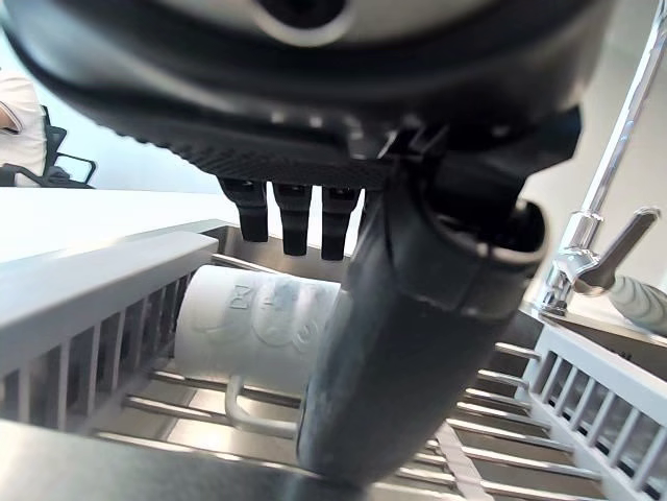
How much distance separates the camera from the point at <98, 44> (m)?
0.045 m
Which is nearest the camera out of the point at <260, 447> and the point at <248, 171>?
the point at <248, 171>
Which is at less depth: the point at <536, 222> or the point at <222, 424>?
the point at <536, 222>
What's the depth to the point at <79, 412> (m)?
0.119 m
